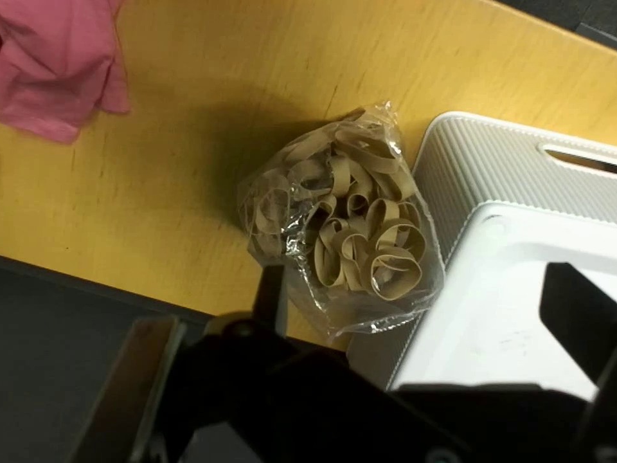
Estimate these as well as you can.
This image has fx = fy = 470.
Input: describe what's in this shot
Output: A clear plastic bag of tan rubber bands sits on a yellowish wood surface beside a white plastic bin, with pink cloth at the upper left and dark gripper parts along the bottom.
Input: Range to the white basket at 481,361?
Output: Around 16.1 inches
Input: I need the depth offset of point 219,305 relative to point 60,133, please.
Output: Around 5.0 inches
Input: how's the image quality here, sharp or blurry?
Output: a bit soft, but clear enough
